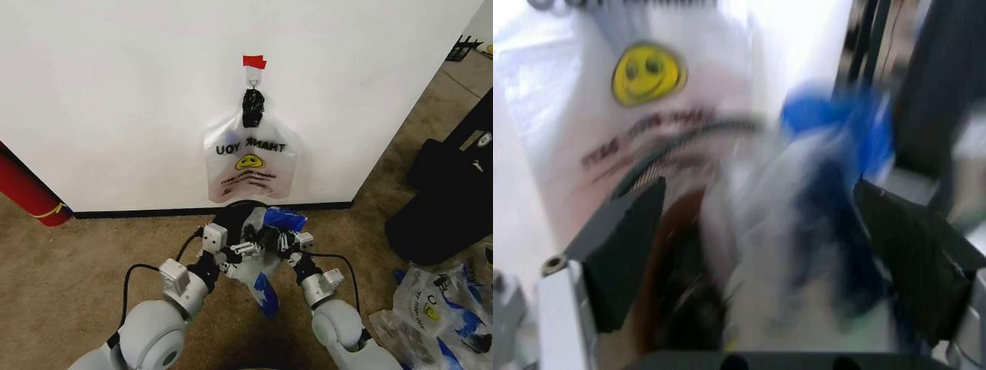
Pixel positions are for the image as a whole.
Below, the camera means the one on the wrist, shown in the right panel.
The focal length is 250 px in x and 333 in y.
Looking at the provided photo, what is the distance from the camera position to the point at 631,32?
32.5 centimetres

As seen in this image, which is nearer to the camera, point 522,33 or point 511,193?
point 522,33

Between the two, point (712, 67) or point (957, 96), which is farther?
point (957, 96)

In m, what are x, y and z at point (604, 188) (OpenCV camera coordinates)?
(-0.181, 0.001, 0.338)

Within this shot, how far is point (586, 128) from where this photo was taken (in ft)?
0.96

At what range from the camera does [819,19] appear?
1.793ft

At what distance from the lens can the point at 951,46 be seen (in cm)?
54.4

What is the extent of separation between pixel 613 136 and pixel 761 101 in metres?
0.31

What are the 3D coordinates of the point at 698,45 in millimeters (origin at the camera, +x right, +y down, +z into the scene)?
(-58, -154, 361)

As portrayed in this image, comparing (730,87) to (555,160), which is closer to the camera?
(555,160)

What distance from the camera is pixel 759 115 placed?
55.4cm

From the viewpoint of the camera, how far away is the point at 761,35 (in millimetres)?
472

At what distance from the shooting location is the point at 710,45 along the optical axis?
366 mm

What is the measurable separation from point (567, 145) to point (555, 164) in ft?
0.06

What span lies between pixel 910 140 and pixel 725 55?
55.8 cm

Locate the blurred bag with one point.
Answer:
[818,201]

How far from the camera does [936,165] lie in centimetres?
63.6

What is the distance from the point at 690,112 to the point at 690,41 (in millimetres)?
82
